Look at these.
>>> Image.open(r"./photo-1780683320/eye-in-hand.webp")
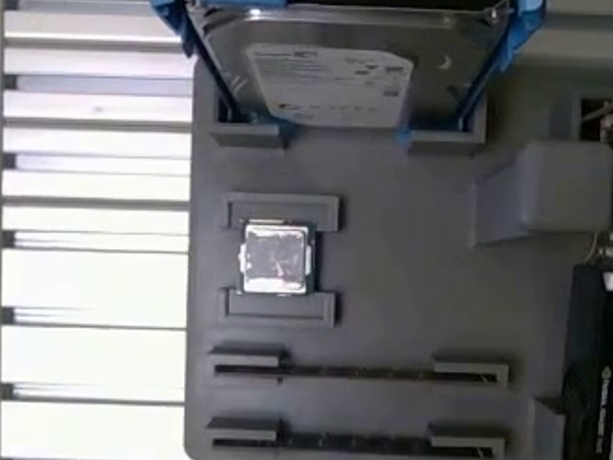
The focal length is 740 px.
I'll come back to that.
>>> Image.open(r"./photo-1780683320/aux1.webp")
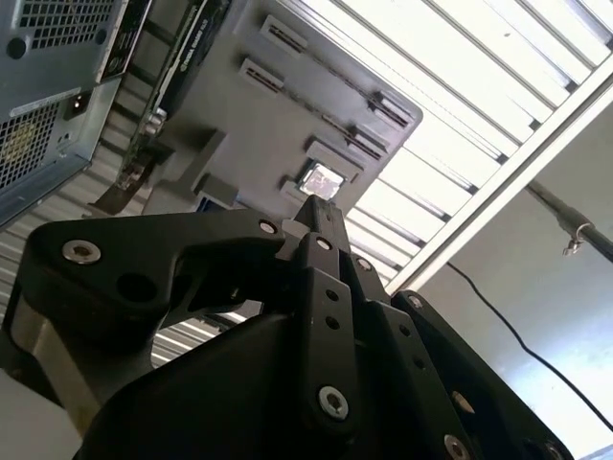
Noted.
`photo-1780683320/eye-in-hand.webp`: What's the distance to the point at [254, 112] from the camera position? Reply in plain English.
Looks like 13.5 inches.
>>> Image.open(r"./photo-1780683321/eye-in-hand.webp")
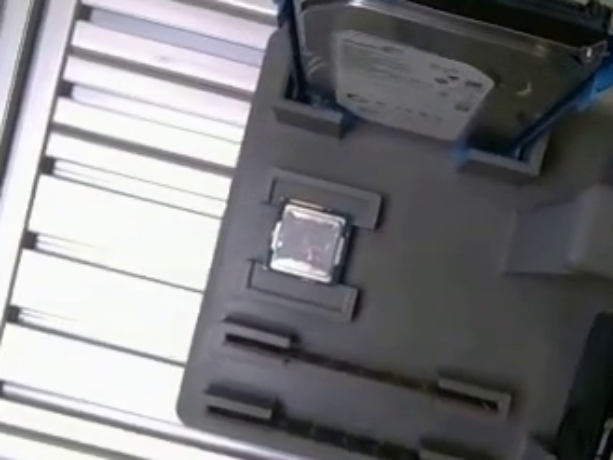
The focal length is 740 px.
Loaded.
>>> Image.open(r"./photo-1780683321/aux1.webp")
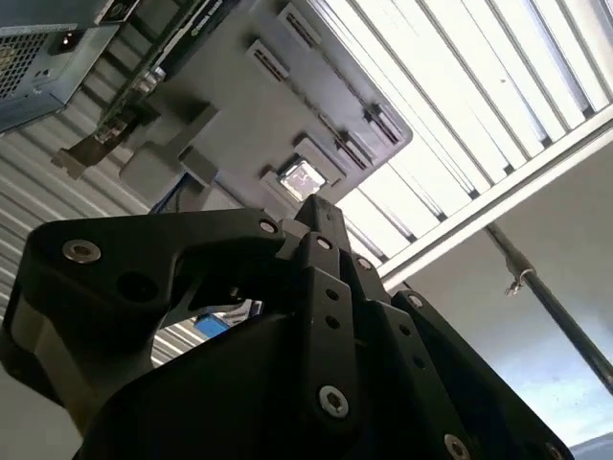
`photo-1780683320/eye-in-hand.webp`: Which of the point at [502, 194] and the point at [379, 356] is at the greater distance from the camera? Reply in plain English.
The point at [379, 356] is deeper.
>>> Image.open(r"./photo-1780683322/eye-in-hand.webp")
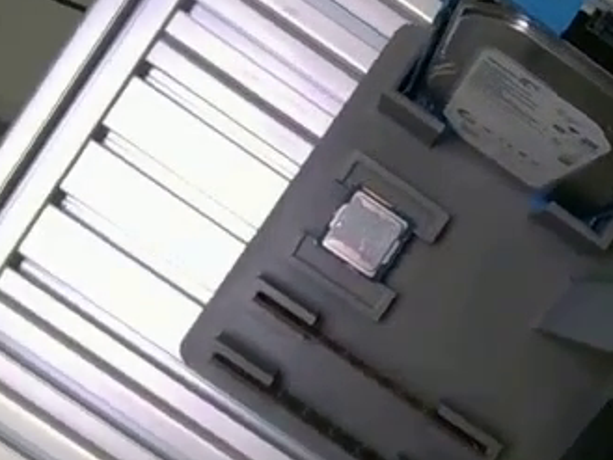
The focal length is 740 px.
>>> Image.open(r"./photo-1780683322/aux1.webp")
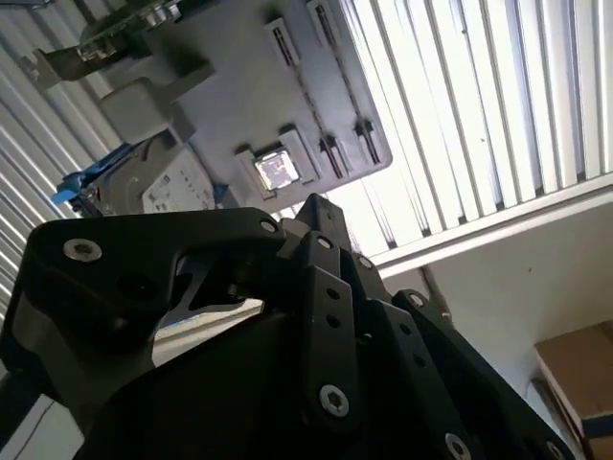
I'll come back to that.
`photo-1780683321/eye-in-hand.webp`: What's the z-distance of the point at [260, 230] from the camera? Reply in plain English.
14.4 inches or so.
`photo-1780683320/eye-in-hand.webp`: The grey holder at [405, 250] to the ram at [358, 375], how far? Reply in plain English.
Best guess: 2.6 inches.
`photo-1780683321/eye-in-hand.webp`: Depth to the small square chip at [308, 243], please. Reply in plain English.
About 14.1 inches.
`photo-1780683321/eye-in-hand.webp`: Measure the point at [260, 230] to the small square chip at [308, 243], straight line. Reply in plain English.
Roughly 1.0 inches in a straight line.
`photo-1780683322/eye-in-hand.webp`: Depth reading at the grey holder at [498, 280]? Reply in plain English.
14.3 inches from the camera.
